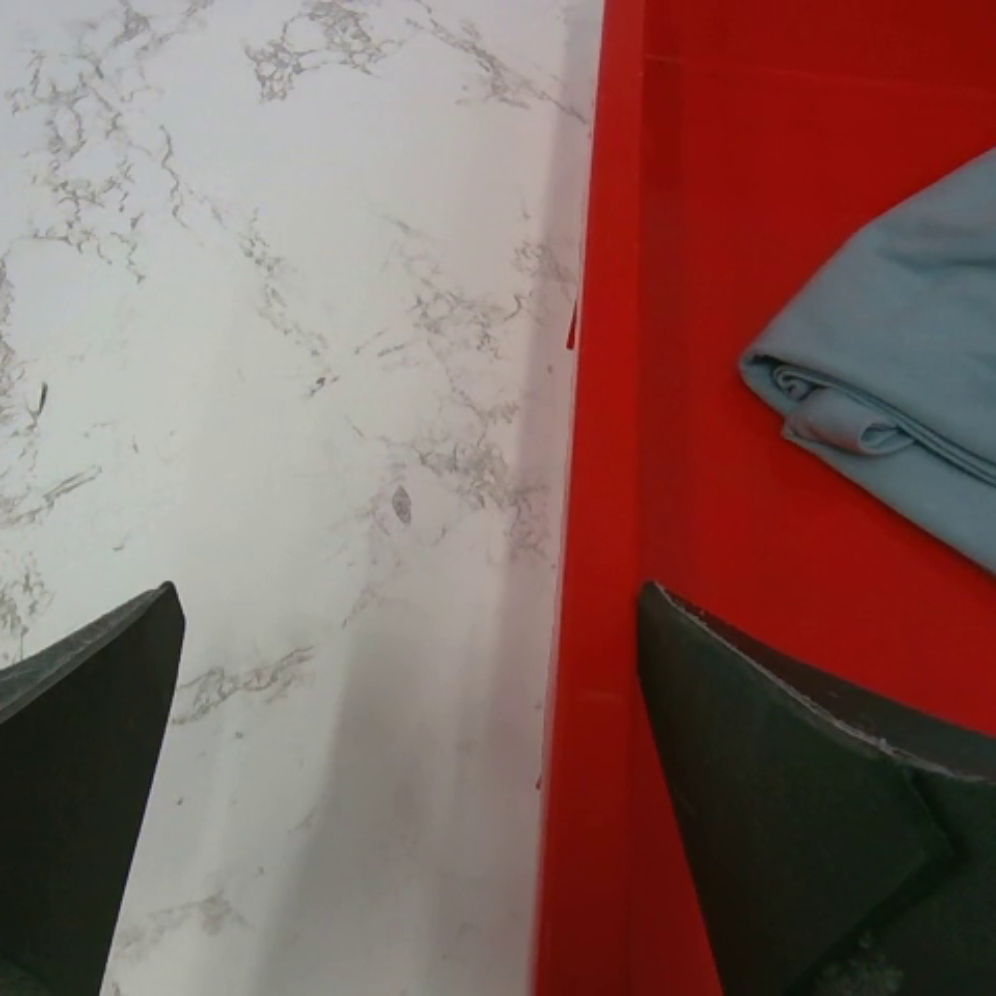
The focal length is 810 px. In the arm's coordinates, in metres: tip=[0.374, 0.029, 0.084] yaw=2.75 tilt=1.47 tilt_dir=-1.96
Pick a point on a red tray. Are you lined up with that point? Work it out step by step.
Red tray: pixel (766, 123)
Going straight down, the gripper lands at: (398, 745)
Offset right in the picture ≈ 0.160 m
Offset up in the picture ≈ 0.270 m
Picture right, in the arm's axes = (cos(yaw), sin(yaw)) = (cos(2.75), sin(2.75)) = (-0.924, 0.382)
Picture up, in the arm's axes = (-sin(yaw), cos(yaw)) = (-0.382, -0.924)
Move = offset right * picture right + offset up * picture up = 0.160 * (-0.924, 0.382) + 0.270 * (-0.382, -0.924) = (-0.251, -0.188) m
Target = tip + move = (0.374, 0.029) + (-0.251, -0.188) = (0.123, -0.159) m
Length of the move = sqrt((-0.251)^2 + (-0.188)^2) = 0.314 m
Lined up (within 0.02 m)? 0.314 >= 0.02, so no
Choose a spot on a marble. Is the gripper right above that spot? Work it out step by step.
Marble: pixel (150, 291)
Going straight down, the gripper lands at: (398, 745)
Offset right in the picture ≈ -0.093 m
Offset up in the picture ≈ 0.164 m
Picture right, in the arm's axes = (cos(yaw), sin(yaw)) = (cos(2.75), sin(2.75)) = (-0.924, 0.382)
Picture up, in the arm's axes = (-sin(yaw), cos(yaw)) = (-0.382, -0.924)
Move = offset right * picture right + offset up * picture up = -0.093 * (-0.924, 0.382) + 0.164 * (-0.382, -0.924) = (0.023, -0.187) m
Target = tip + move = (0.374, 0.029) + (0.023, -0.187) = (0.397, -0.158) m
Length of the move = sqrt(0.023^2 + (-0.187)^2) = 0.188 m
Lined up (within 0.02 m)? 0.188 >= 0.02, so no
